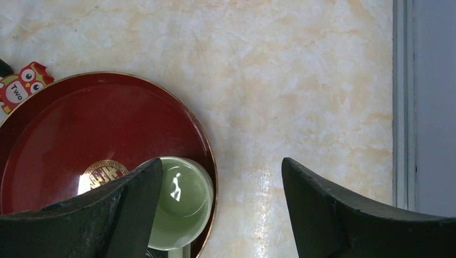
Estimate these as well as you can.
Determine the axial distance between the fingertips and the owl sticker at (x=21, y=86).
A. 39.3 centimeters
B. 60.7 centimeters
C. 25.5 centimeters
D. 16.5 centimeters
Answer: D
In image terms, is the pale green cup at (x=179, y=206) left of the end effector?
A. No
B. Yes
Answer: B
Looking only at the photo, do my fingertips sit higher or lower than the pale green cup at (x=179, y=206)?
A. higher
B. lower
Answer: A
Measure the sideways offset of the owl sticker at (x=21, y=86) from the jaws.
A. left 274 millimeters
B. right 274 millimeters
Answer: A
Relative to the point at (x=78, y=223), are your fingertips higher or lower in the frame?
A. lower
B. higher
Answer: B
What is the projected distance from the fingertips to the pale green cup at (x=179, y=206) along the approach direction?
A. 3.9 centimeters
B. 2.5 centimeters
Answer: A
